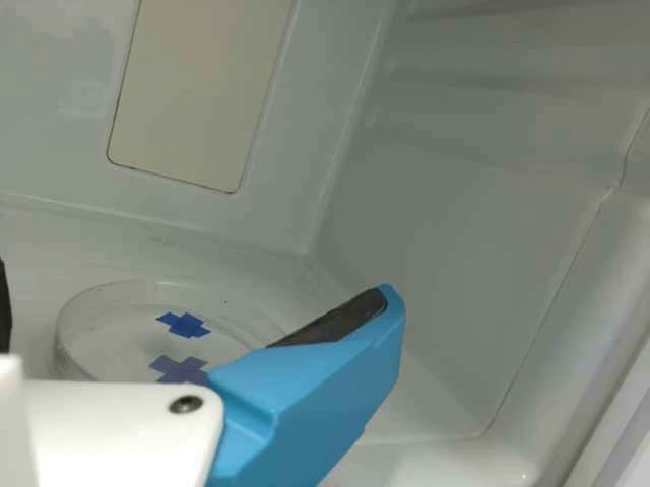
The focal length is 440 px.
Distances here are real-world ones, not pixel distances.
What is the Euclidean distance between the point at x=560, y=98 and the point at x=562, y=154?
0.030 metres
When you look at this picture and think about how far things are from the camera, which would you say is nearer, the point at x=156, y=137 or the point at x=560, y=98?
The point at x=560, y=98
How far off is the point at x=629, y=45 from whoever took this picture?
0.194 metres
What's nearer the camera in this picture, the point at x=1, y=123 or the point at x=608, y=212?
The point at x=608, y=212
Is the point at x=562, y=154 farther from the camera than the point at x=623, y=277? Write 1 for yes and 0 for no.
1
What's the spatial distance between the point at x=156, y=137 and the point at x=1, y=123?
0.100 metres
